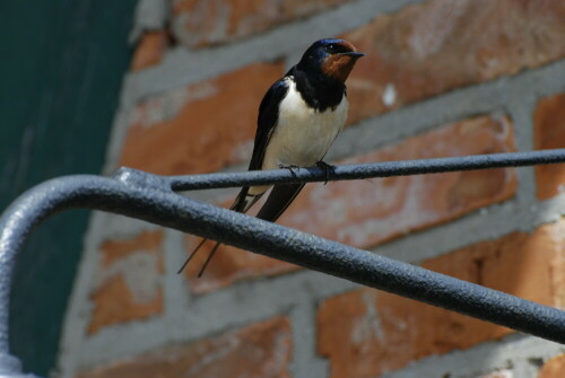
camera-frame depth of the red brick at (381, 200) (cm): 107.5
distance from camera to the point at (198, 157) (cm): 115.7
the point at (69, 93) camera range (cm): 122.0
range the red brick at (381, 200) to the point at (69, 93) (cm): 25.2
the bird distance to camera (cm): 116.5
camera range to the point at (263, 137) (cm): 114.0
